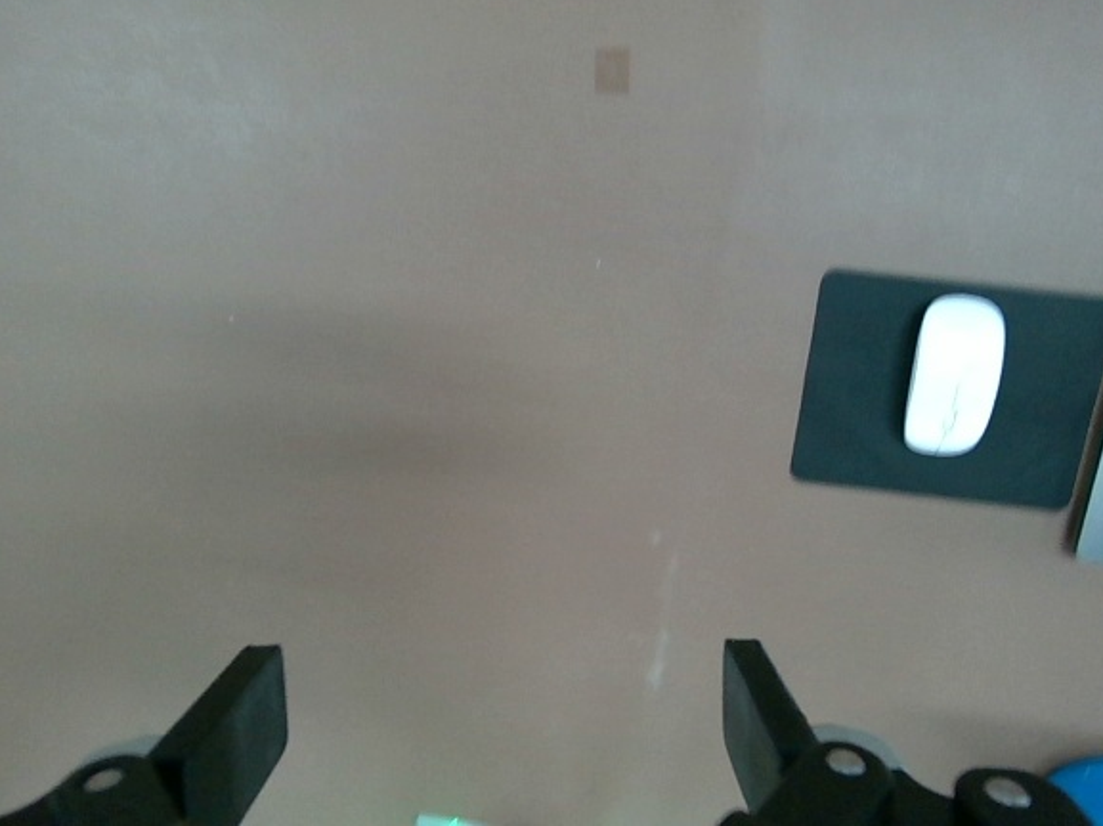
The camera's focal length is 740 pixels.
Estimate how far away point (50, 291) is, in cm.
59.1
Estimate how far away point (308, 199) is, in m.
0.557
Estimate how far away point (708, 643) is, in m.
0.599
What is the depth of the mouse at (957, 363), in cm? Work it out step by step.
Actual size ~ 11.6 cm
Opposite edges: (943, 455), (969, 295)
Apparent size = sqrt((969 - 943)**2 + (455 - 295)**2) = 162 px
Depth = focal length * actual size / apparent size = 740 * 11.6 / 162 = 53.0 cm
